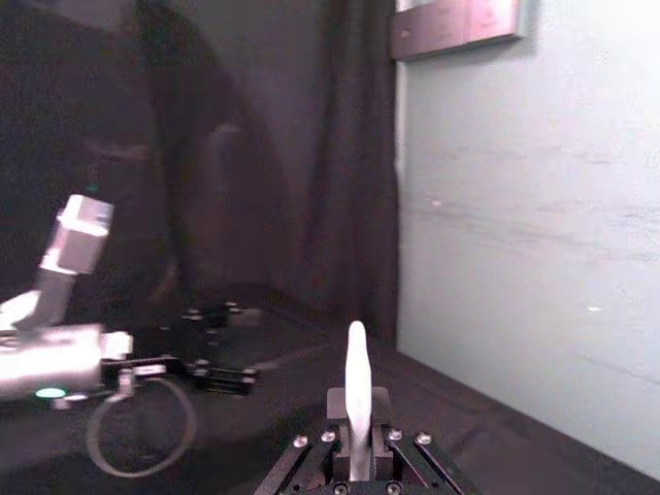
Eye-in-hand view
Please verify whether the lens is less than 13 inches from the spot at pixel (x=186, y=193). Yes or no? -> no
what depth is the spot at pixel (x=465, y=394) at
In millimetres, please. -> roughly 504 millimetres
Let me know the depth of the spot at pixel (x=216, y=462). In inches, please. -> roughly 15.8 inches
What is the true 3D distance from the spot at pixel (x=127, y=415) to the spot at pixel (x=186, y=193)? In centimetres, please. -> roughly 46.8 centimetres
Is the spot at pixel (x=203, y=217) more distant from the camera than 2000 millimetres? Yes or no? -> no
